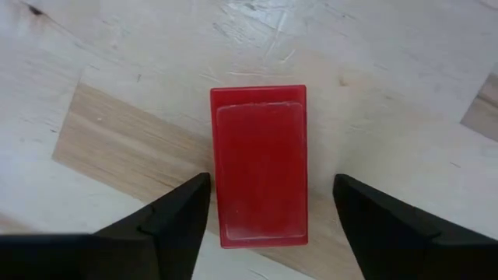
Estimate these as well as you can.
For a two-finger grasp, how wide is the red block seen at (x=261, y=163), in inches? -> 1.2 inches
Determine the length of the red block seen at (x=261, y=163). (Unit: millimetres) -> 56 millimetres
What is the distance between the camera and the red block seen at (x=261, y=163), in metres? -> 0.085 metres
